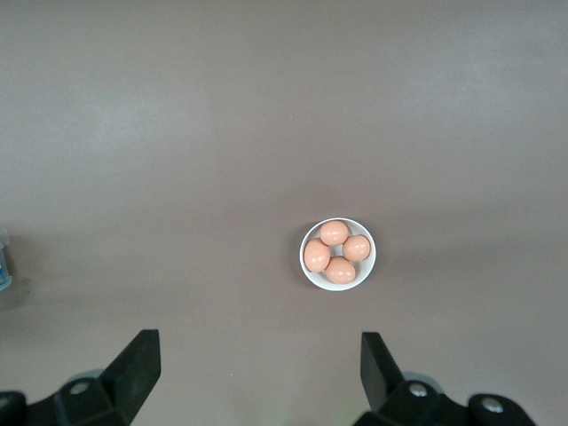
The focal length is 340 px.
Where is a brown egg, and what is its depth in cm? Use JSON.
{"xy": [340, 271], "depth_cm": 52.8}
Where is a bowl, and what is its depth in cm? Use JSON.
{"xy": [364, 266], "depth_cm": 54.9}
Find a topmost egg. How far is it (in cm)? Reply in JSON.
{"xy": [334, 231], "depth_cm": 52.8}
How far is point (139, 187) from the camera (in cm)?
56.7
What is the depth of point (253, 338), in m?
0.614
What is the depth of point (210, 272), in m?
0.593
